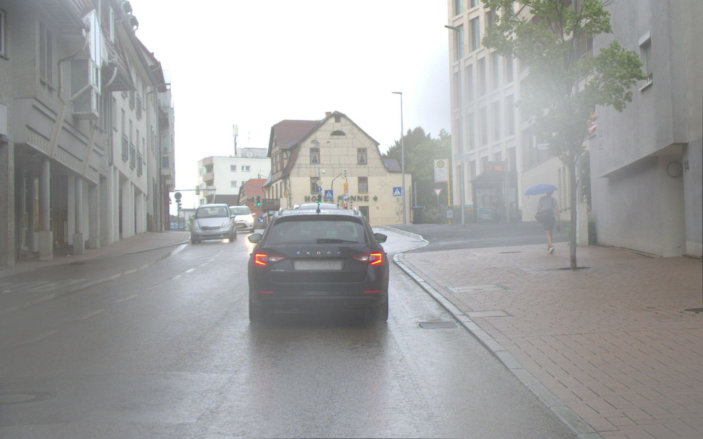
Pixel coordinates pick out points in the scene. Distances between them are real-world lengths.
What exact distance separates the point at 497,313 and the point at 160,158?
5158 cm

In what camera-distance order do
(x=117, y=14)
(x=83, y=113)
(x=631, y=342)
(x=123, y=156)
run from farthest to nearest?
(x=123, y=156), (x=117, y=14), (x=83, y=113), (x=631, y=342)

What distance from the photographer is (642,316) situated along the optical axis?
15.6m

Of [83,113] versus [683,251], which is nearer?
[683,251]

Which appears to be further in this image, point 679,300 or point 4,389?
point 679,300

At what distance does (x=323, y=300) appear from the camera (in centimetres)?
1470

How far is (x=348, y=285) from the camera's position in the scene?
14838 millimetres

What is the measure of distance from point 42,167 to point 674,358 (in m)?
33.0

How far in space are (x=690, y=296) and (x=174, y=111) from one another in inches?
2378

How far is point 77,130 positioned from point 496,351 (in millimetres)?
28388

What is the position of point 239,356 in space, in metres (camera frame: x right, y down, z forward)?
(-1.11, 1.41, 12.60)

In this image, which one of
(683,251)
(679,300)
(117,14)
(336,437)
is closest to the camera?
(336,437)

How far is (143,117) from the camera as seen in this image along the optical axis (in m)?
58.1

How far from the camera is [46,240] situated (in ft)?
146

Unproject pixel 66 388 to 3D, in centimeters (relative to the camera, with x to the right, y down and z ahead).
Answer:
(-238, 145, 1058)

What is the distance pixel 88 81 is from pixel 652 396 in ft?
112

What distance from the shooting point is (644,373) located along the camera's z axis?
11214 millimetres

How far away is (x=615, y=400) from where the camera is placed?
9847mm

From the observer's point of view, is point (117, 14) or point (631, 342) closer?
point (631, 342)

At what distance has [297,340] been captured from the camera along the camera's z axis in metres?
14.6

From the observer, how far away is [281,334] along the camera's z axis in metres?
14.6

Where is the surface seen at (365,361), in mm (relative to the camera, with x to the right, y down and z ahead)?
(157, 1440, 12386)

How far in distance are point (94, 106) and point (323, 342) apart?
91.0ft
